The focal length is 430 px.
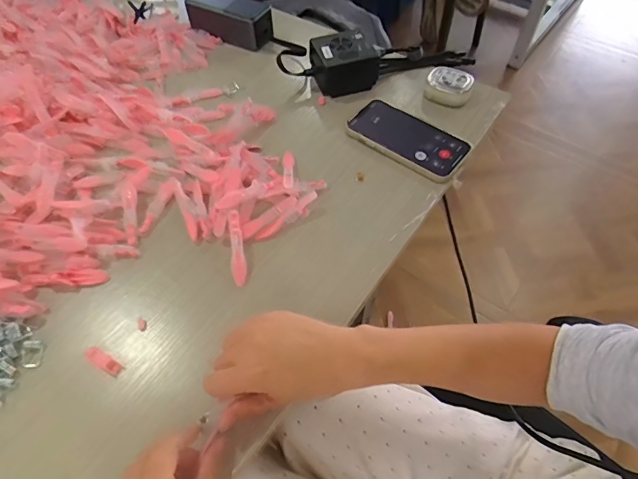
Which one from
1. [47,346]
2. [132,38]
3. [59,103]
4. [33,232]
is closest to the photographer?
[47,346]

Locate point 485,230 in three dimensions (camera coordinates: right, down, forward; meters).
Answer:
(0.533, -0.030, 1.379)

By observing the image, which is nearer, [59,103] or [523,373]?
[523,373]

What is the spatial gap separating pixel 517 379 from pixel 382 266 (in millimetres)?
158

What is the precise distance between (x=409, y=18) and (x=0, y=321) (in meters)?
2.00

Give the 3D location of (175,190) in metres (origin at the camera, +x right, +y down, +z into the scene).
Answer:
(-0.159, -0.054, 0.477)

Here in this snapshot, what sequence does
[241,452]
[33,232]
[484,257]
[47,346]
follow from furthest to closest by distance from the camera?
[484,257]
[33,232]
[47,346]
[241,452]

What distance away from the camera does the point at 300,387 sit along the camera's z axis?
0.33 m

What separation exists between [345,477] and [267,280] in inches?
8.09

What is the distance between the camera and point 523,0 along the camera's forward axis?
2.26m

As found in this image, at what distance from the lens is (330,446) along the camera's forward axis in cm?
40.1

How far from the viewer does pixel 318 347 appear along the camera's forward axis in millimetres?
328

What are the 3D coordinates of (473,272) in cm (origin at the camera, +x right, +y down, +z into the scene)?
(47.9, 10.3, 134.2)

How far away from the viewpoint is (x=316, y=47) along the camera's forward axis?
1.847ft

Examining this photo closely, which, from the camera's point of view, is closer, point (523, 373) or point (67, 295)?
point (523, 373)

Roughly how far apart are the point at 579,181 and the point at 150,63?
4.858 feet

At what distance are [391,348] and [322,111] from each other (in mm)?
340

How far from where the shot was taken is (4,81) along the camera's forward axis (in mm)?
538

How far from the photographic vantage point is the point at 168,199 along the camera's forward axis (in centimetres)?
47.3

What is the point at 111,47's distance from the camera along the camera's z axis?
615 millimetres

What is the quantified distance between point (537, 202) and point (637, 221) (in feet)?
1.06

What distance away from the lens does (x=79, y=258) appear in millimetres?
432

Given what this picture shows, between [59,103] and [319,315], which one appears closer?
[319,315]
